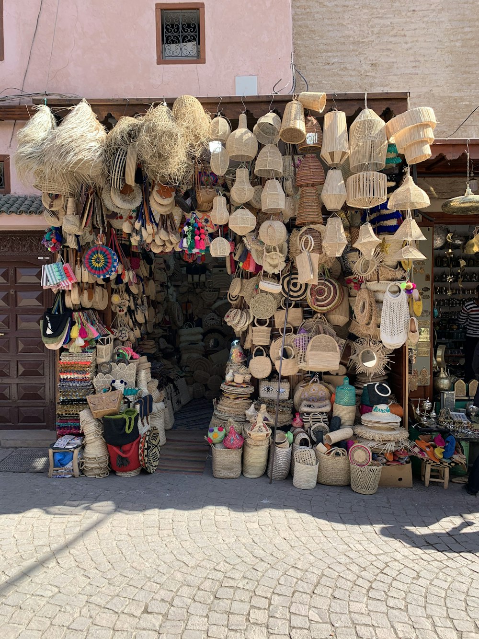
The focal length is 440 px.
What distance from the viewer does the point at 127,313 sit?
651cm

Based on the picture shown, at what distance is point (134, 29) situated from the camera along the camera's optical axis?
6277 mm

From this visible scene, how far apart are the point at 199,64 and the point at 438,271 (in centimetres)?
481

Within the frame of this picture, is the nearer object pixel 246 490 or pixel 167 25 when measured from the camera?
pixel 246 490

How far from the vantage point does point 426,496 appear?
4590 millimetres

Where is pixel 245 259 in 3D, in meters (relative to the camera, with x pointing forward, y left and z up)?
(5.46, -0.08, 0.75)

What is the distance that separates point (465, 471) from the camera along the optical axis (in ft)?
16.6

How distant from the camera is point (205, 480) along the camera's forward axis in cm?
495

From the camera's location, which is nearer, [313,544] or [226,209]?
[313,544]

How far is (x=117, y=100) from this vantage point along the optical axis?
4957mm

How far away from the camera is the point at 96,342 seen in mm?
5723

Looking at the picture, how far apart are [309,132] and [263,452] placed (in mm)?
3569

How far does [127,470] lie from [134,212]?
121 inches

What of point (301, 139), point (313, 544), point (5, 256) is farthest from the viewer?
point (5, 256)

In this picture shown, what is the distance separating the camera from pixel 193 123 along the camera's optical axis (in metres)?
4.55

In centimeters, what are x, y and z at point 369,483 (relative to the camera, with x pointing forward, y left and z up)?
(459, -136, -172)

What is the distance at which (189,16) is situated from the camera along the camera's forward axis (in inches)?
252

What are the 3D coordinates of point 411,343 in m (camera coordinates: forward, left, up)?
(5.01, -1.97, -0.27)

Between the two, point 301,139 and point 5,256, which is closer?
point 301,139

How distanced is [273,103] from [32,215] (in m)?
3.42

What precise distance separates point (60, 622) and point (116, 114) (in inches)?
190

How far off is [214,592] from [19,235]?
530cm

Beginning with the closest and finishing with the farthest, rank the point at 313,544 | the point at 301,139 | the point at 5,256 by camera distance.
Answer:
the point at 313,544 < the point at 301,139 < the point at 5,256
